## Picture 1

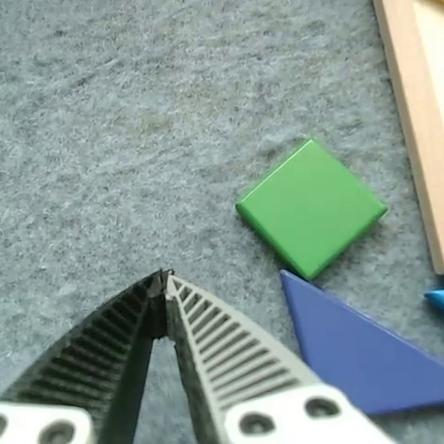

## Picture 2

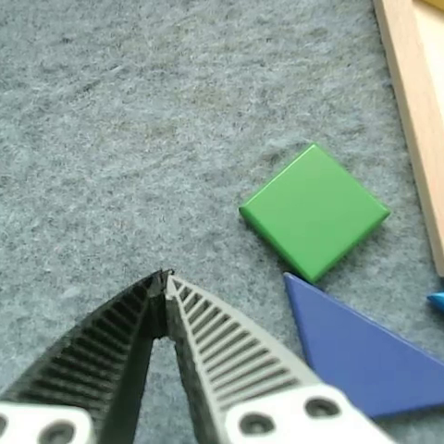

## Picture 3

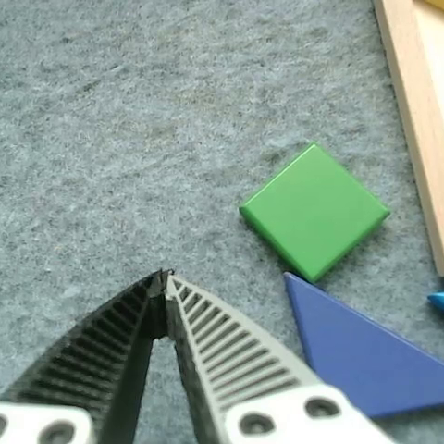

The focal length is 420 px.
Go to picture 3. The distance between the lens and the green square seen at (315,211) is 14 centimetres.
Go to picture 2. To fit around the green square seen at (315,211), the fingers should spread 4 centimetres.
